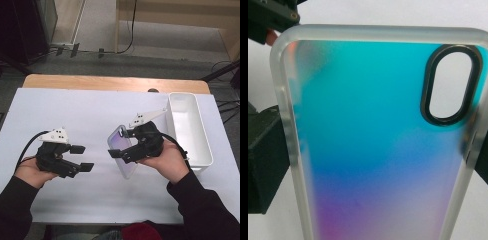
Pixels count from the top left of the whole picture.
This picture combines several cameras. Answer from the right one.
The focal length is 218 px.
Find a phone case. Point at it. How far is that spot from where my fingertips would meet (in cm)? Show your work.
Where the fingertips would meet: pixel (378, 132), depth ≈ 11.2 cm
Phone case: pixel (375, 150), depth ≈ 8.2 cm
Forward = object depth − fingertip depth = 8.2 − 11.2 = -3.0 cm
Right of the fingertips ≈ -0.4 cm
Down from the fingertips ≈ 0.5 cm
Distance = √(forward² + right² + down²) = √((-3.0)² + (-0.4)² + 0.5²) = 3.1 cm
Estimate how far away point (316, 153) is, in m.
0.082
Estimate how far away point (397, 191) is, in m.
0.091
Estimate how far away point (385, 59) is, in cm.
6.6
